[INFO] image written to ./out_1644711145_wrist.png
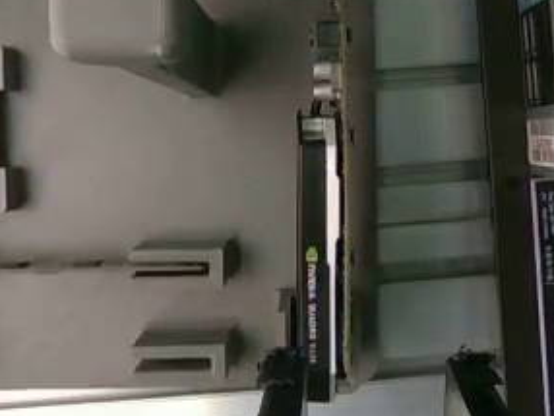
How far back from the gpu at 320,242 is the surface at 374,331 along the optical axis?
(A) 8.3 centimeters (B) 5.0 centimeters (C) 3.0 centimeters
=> (A)
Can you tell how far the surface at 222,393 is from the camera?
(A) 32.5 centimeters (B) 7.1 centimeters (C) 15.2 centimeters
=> (A)
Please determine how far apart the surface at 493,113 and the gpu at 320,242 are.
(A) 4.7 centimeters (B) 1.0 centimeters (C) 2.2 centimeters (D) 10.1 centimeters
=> (D)
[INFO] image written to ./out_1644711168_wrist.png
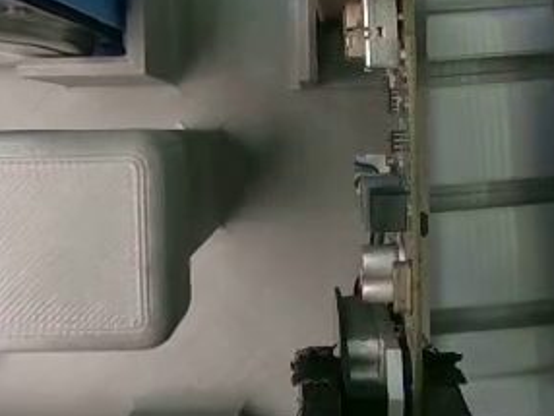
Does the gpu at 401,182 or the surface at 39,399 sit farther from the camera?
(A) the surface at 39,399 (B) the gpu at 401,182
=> (A)
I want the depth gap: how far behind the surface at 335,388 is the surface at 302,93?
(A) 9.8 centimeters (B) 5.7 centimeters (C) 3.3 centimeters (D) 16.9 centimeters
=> (A)
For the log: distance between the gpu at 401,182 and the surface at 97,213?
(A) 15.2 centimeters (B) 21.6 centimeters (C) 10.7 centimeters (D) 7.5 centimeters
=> (D)
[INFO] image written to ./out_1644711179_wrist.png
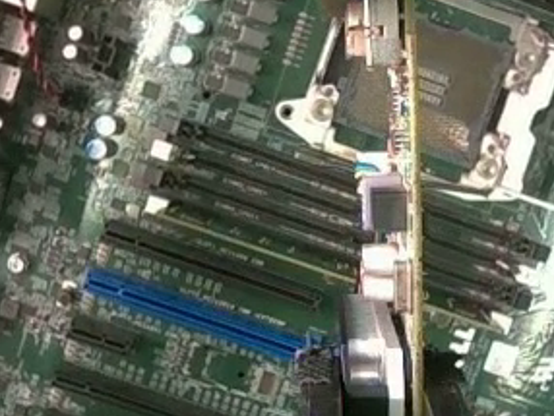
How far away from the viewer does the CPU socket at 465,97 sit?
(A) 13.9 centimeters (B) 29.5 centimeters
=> (B)
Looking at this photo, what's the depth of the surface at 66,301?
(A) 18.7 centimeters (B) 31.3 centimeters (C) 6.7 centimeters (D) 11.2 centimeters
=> (B)
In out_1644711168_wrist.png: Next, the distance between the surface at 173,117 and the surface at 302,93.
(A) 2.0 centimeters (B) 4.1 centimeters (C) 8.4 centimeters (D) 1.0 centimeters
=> (B)
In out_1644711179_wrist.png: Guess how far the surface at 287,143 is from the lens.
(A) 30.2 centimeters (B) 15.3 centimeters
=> (A)
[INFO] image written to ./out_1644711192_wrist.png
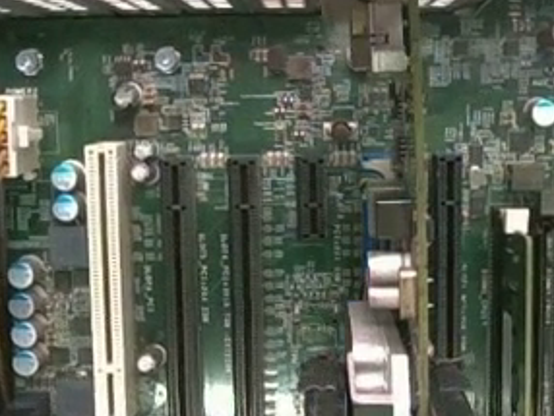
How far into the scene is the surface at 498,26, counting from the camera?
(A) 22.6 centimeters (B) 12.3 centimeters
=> (A)
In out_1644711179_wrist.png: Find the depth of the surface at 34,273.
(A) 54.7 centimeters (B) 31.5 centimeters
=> (B)
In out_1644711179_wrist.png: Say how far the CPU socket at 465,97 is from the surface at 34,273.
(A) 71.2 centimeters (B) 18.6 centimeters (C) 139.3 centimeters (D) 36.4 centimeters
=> (B)
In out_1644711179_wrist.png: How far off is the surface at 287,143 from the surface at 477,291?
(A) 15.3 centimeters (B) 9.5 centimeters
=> (B)
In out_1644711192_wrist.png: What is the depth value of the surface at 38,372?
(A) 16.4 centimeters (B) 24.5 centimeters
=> (B)
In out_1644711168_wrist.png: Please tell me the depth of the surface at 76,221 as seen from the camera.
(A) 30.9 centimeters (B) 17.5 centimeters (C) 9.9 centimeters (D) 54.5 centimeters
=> (C)
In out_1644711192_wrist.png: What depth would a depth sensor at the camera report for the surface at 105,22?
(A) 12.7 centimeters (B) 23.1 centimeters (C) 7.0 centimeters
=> (B)
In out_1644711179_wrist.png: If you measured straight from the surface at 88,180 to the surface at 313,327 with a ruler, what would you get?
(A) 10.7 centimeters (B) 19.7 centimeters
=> (A)
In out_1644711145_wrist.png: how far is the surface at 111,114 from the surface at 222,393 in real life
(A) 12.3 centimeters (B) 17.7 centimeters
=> (A)
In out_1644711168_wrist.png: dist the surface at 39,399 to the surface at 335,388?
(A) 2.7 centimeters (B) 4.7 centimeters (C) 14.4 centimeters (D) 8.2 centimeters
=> (C)
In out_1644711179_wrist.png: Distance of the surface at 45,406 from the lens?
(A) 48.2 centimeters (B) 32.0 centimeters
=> (B)
